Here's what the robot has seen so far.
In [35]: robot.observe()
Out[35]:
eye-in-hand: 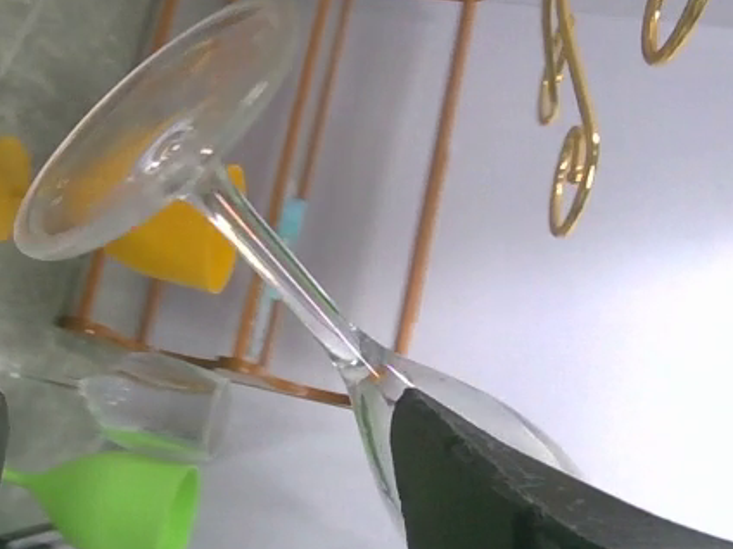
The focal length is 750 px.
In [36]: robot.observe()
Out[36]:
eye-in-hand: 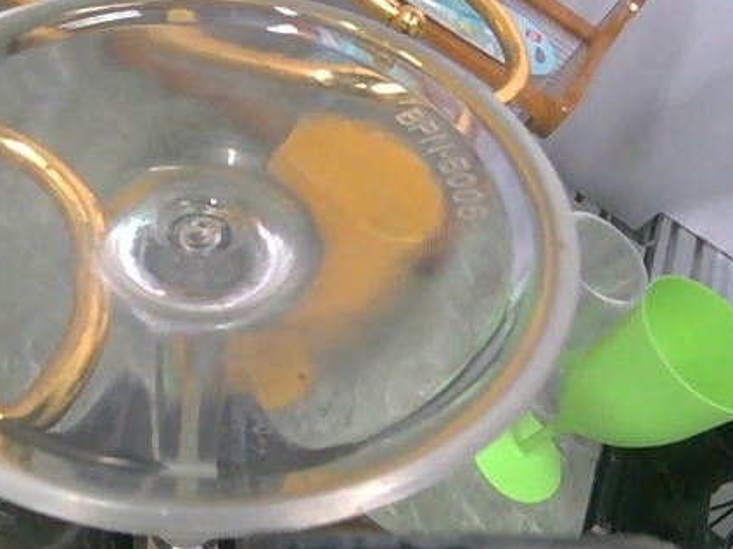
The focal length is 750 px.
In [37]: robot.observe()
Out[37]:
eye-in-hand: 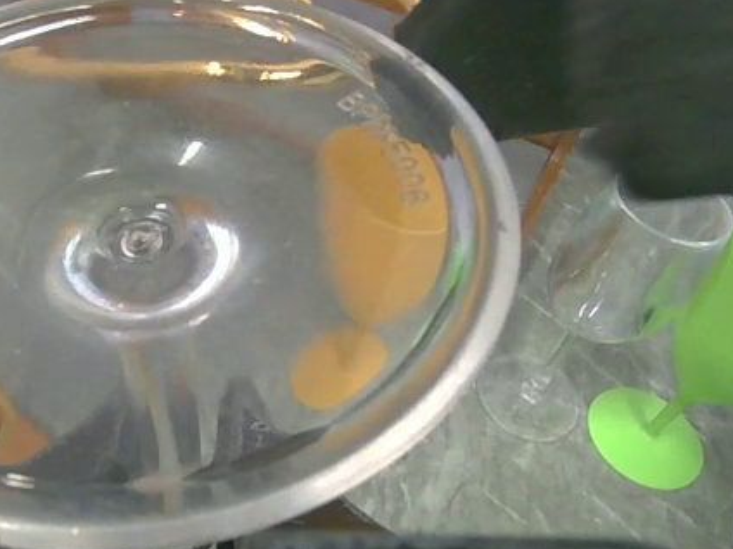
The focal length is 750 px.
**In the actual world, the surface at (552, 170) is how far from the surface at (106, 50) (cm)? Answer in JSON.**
{"estimate_cm": 56.2}

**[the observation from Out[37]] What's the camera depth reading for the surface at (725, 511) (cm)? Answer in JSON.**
{"estimate_cm": 49.9}

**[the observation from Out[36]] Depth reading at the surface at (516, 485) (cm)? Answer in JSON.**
{"estimate_cm": 53.0}

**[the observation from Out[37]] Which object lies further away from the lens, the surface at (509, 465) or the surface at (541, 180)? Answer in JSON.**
{"estimate": "surface at (541, 180)"}

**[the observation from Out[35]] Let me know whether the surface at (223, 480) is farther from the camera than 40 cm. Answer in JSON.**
{"estimate": true}

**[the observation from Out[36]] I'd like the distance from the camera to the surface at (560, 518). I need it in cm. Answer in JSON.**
{"estimate_cm": 53.7}

